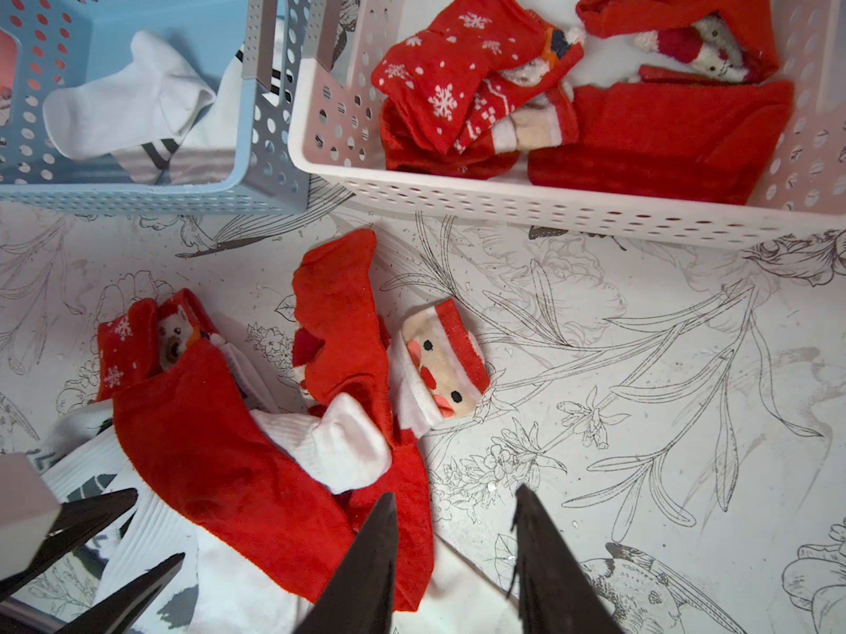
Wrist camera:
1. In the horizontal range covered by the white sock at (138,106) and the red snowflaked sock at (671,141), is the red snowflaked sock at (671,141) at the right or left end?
right
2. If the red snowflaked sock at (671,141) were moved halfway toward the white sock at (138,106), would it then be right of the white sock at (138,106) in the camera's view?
yes
